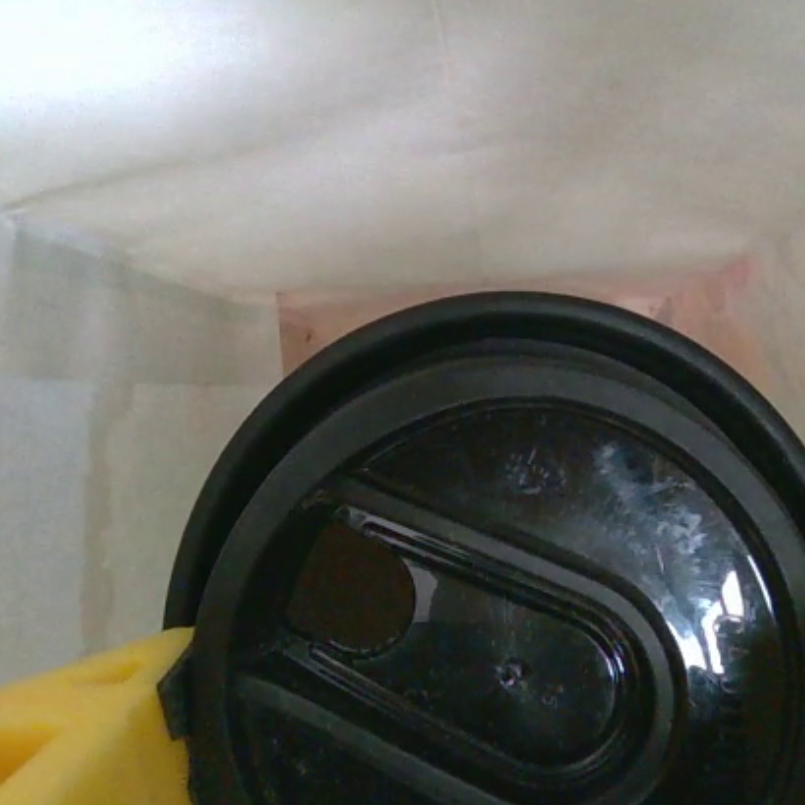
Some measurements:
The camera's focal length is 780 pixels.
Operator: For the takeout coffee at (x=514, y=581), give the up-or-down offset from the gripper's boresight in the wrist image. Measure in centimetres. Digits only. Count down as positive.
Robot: -1.4
